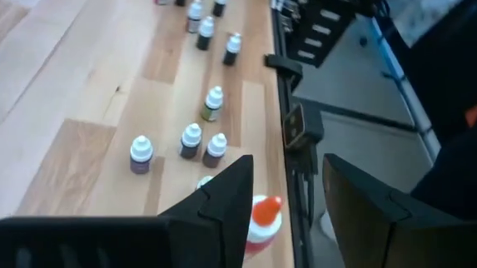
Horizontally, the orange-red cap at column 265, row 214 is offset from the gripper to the left.
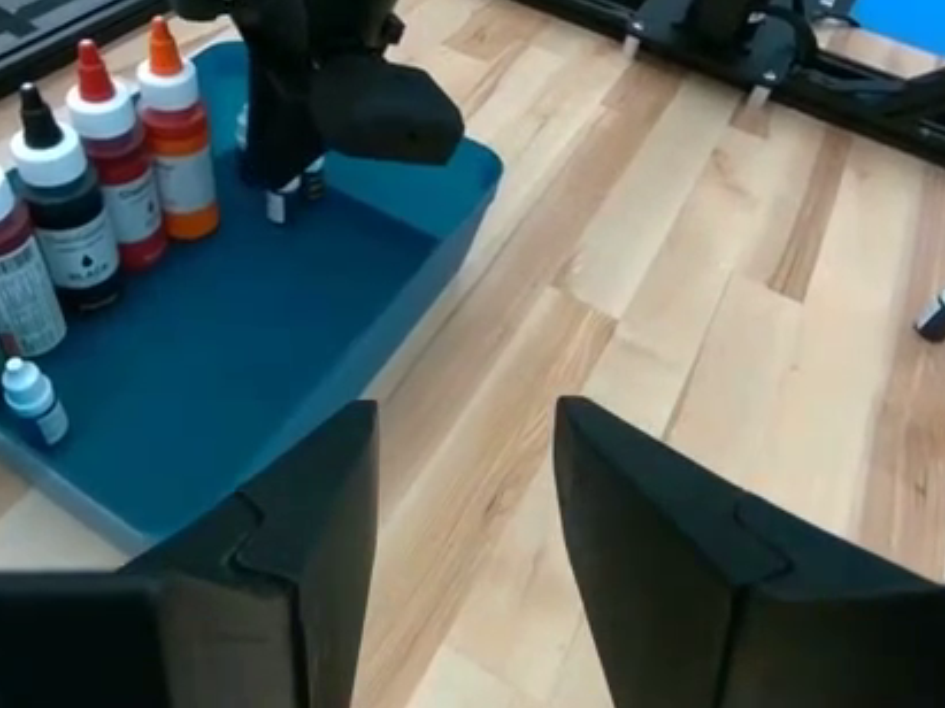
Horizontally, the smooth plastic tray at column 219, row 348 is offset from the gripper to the left.
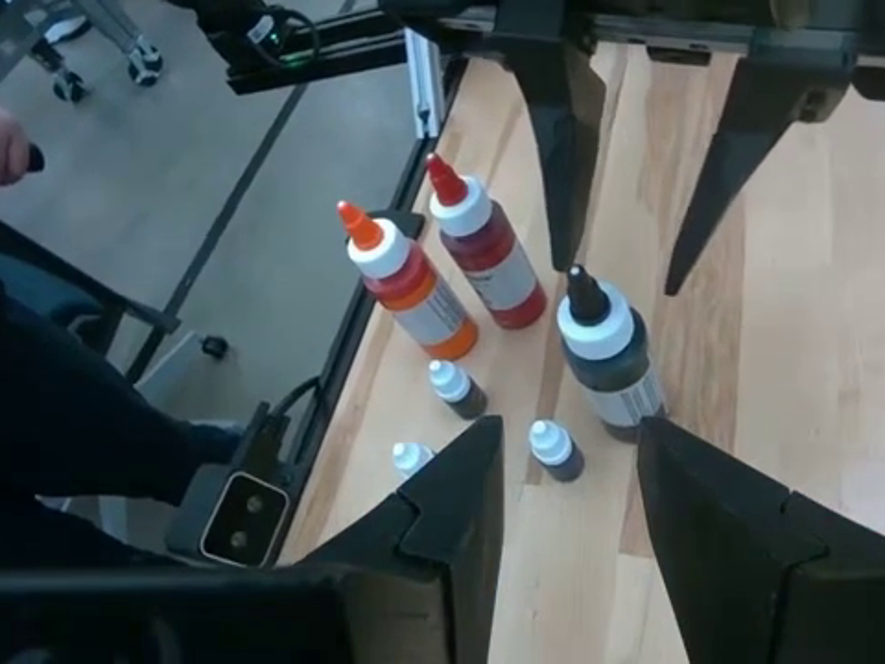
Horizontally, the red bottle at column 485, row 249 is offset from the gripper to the left.
